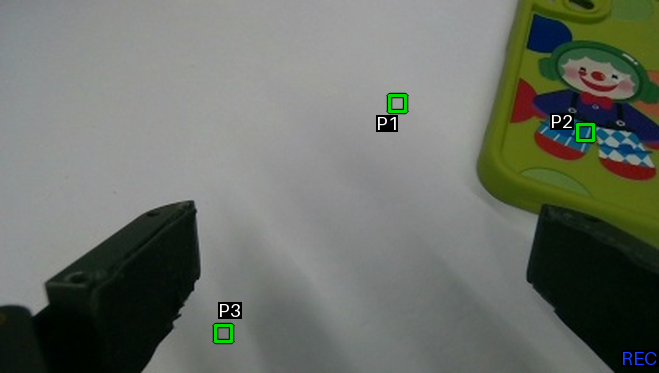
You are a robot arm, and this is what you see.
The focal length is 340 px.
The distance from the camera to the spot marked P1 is 0.158 meters.
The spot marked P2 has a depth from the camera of 0.134 meters.
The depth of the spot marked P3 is 0.111 meters.
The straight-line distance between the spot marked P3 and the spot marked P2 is 0.155 meters.
